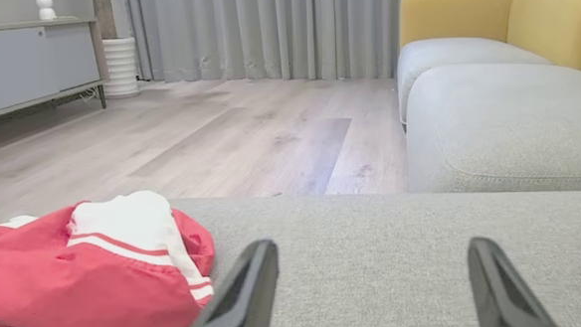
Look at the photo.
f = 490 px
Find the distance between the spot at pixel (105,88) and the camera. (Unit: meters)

I'd say 3.28 metres.

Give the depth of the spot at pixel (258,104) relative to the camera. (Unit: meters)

Roughly 2.97 metres from the viewpoint.

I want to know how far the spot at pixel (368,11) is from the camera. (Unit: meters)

Around 3.65 metres.

